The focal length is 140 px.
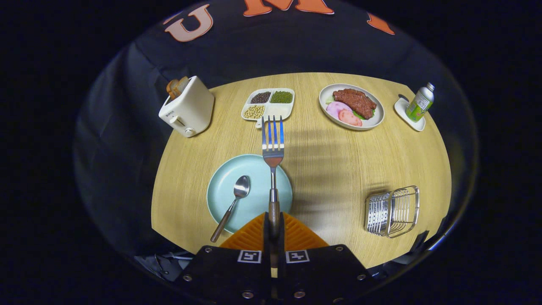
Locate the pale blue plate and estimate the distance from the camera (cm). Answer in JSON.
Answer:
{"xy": [225, 186], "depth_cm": 33.3}

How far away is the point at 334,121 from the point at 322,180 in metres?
0.19

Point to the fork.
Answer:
(273, 146)

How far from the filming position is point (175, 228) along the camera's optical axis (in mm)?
325

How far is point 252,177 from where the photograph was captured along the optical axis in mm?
330

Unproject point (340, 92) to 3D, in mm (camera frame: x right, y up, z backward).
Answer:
(207, 237, -357)

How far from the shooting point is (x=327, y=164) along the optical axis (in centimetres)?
30.9

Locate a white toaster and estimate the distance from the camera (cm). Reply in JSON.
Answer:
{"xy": [187, 108], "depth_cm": 33.4}

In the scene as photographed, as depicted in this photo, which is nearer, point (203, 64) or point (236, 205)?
point (236, 205)

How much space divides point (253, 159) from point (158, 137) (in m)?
0.83

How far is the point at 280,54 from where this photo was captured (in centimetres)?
45.3

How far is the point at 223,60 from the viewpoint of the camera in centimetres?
50.3

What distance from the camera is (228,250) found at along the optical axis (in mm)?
64

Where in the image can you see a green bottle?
[420,103]

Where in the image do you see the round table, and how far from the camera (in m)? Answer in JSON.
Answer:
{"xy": [338, 161], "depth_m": 0.304}

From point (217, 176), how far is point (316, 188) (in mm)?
244

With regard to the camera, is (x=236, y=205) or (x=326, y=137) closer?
(x=236, y=205)

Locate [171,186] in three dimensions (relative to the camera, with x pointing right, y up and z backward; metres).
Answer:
(-0.378, -0.120, -0.395)

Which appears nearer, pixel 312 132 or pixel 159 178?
pixel 312 132

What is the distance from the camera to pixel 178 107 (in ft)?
1.00

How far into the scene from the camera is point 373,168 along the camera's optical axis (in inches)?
10.71

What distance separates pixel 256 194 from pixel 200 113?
1.145 feet

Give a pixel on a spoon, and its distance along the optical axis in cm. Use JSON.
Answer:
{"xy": [233, 202], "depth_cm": 29.7}
